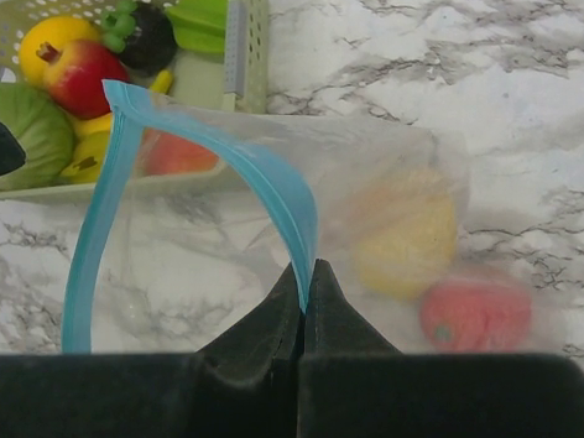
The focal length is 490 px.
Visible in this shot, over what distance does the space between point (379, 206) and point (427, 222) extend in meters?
0.040

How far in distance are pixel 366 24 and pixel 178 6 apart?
0.180 m

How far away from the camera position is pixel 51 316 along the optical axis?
20.61 inches

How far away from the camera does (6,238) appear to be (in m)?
0.568

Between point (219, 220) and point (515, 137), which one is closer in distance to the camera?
point (515, 137)

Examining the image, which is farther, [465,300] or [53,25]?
[53,25]

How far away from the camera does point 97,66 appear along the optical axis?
463 mm

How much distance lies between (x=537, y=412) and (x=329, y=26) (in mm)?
456

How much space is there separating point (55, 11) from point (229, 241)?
312mm

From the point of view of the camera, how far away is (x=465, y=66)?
0.387 m

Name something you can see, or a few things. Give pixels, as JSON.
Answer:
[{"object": "zipper", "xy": [292, 206]}]

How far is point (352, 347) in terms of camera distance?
0.082 meters

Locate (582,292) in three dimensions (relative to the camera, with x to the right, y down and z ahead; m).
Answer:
(0.206, 0.053, 0.330)

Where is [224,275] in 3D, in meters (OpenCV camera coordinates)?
(-0.059, 0.050, 0.441)

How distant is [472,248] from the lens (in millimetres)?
365

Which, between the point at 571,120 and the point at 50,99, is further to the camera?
the point at 50,99

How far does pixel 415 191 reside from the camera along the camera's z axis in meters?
0.382

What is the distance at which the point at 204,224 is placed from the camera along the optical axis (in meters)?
0.452
